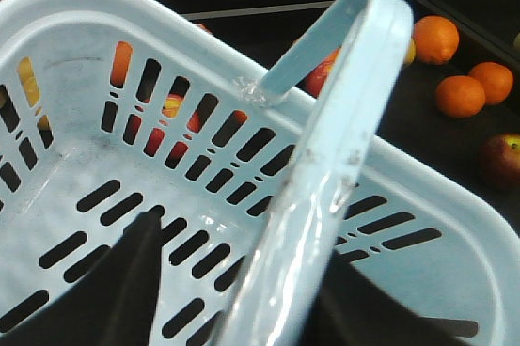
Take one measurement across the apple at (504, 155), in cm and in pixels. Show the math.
Real size ≈ 7.7 cm
Edges: (504, 133), (504, 189)
Apparent size = 189 - 133 = 56 px
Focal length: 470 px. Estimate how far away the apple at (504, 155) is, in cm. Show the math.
Depth = focal length × real size / apparent size = 470 × 7.7 / 56 = 64.6 cm
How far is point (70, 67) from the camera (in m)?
0.249
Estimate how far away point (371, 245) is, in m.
0.278
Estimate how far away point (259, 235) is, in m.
0.092
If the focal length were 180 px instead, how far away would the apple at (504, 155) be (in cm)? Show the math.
Depth = focal length × real size / apparent size = 180 × 7.7 / 56 = 24.8 cm
